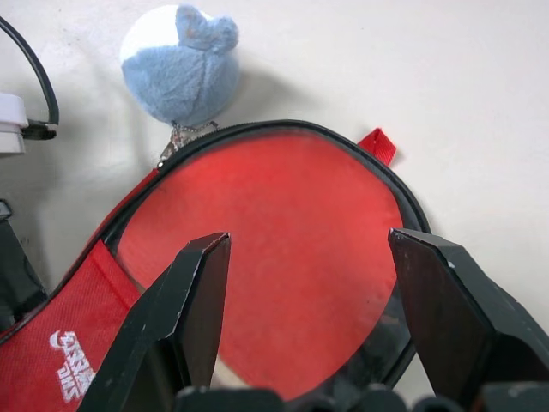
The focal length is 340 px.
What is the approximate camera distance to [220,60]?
22.1 centimetres

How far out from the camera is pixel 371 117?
24.1 cm

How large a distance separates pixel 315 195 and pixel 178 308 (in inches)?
5.88

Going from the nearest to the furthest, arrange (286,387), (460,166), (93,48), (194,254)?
(194,254) → (286,387) → (460,166) → (93,48)

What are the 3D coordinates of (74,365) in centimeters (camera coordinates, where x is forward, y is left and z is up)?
(15.7, 9.2, -7.5)

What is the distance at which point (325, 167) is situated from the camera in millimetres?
212

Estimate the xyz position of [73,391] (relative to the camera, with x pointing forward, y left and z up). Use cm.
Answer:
(15.2, 8.9, -8.5)

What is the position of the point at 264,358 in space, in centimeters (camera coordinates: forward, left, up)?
(16.7, 0.3, -7.6)

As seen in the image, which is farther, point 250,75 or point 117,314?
point 250,75

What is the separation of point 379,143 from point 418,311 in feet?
0.522

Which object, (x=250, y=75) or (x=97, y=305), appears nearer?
(x=97, y=305)

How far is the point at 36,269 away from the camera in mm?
206

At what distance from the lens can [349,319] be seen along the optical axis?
0.571 ft

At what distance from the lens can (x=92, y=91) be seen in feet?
0.890

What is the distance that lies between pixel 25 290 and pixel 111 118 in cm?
13.5

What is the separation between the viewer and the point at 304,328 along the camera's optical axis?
0.173 metres

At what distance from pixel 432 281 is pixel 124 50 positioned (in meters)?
0.234

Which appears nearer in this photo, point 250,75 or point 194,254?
point 194,254

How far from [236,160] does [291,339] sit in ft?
0.370

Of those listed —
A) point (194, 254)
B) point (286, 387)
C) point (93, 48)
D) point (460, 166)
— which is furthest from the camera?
point (93, 48)

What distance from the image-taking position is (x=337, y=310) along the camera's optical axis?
176mm

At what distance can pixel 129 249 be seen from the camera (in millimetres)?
192

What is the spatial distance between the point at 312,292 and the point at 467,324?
4.68 inches
